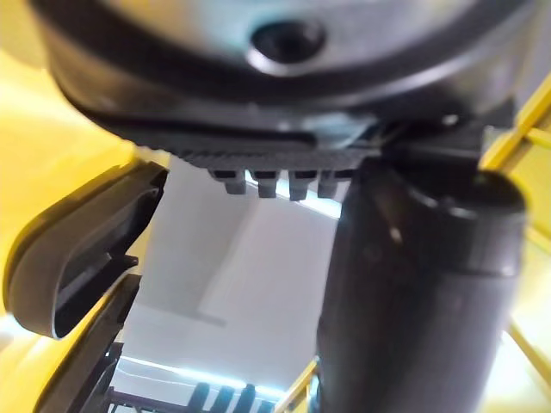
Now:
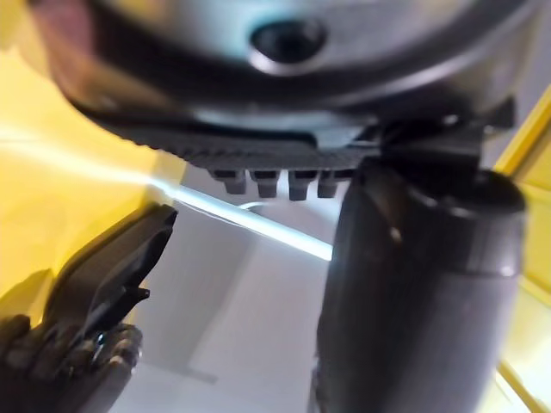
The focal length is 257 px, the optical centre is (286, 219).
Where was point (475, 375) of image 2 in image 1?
on the gripper
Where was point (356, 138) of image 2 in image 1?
on the gripper
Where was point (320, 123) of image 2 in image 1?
moved
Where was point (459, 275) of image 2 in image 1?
on the gripper
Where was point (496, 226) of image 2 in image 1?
on the gripper
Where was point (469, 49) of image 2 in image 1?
on the gripper
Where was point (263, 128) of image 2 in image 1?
on the gripper
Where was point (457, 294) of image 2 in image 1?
on the gripper
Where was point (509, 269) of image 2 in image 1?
on the gripper
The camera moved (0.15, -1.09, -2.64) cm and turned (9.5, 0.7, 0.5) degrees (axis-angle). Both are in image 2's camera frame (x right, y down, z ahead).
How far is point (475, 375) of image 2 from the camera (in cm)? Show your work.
Same point in image 1: it moves with the camera, so can't triangulate
Depth by eye ≈ 4.9 cm
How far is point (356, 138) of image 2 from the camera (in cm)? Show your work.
Same point in image 1: it moves with the camera, so can't triangulate
Depth by eye ≈ 5.6 cm
